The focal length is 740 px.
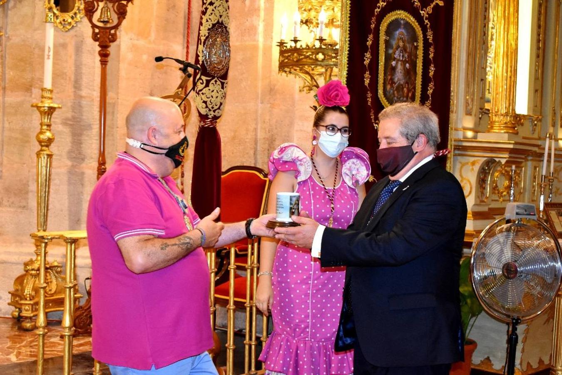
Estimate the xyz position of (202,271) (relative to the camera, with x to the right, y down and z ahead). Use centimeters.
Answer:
(-31, 34, 297)

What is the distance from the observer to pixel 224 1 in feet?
15.1

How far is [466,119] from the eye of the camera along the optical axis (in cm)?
585

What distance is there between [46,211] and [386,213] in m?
2.90

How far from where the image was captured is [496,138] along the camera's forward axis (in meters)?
5.84

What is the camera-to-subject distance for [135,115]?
9.57 ft

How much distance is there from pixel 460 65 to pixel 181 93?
2360 mm

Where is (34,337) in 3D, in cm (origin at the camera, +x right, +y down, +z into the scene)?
(-187, 114, 560)

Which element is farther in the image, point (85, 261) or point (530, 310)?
point (85, 261)

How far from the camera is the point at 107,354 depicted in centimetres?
276

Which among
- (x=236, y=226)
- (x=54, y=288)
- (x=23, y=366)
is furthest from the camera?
(x=54, y=288)

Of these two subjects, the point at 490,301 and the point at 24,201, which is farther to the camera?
the point at 24,201

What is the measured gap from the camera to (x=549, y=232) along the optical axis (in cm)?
400

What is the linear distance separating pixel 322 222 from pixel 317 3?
294cm

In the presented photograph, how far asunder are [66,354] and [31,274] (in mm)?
2615

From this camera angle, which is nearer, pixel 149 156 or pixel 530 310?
pixel 149 156

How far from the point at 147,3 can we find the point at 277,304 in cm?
379

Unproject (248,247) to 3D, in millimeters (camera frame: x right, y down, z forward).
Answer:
(-186, 344, 4246)

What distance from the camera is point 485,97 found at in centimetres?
608

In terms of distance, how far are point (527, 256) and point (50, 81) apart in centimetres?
321

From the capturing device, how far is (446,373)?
3.02 m

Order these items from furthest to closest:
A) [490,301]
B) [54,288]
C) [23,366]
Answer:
1. [54,288]
2. [23,366]
3. [490,301]

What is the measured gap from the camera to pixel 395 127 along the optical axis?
305cm
